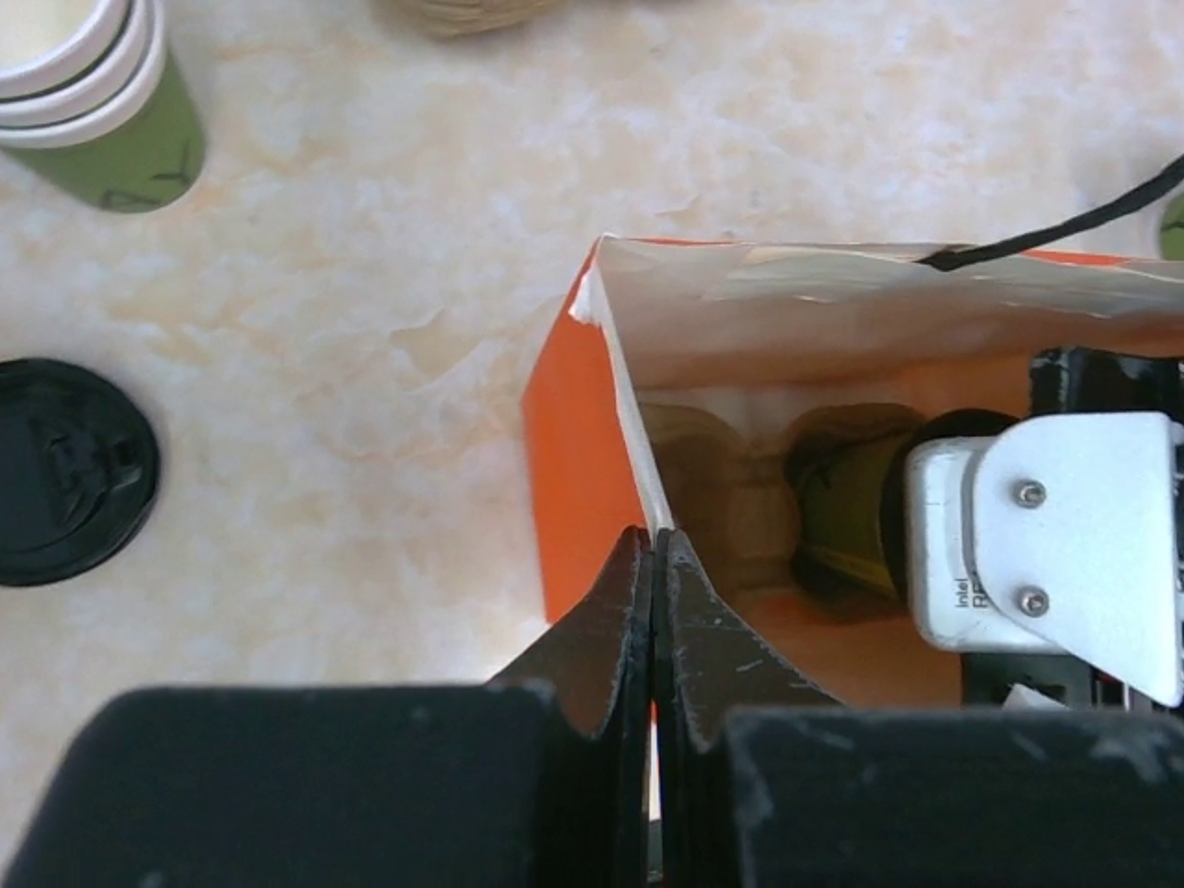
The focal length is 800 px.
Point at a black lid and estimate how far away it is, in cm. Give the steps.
Pixel: (17, 476)
Edge pixels: (19, 361), (19, 585)
Size in the image = 585 - 361 = 224 px
True size ≈ 9.2 cm
Distance from the camera = focal length × true size / size in the image = 800 × 9.2 / 224 = 32.9 cm
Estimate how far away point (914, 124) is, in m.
0.468
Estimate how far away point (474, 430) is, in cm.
39.0
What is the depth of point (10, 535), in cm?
32.3
